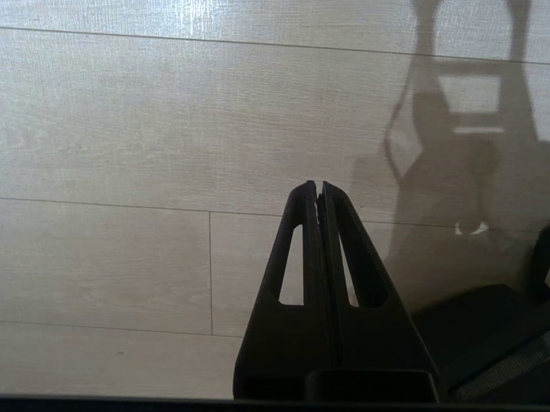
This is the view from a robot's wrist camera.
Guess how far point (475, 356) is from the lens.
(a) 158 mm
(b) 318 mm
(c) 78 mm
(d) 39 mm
(b)
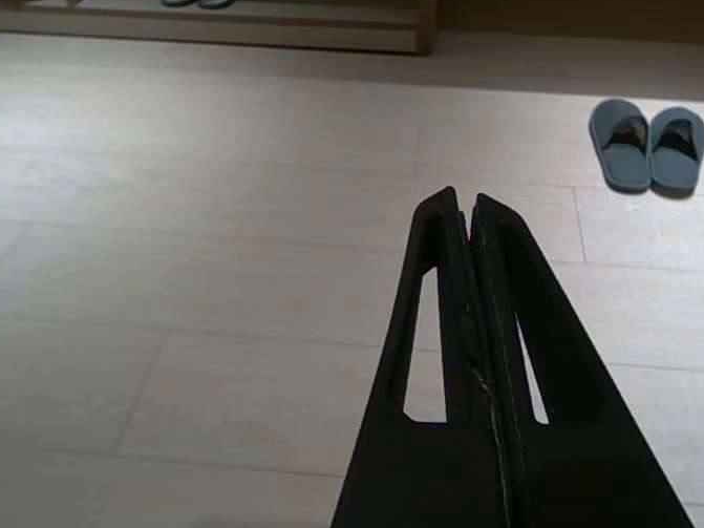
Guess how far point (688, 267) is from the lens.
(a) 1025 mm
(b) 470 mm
(a)
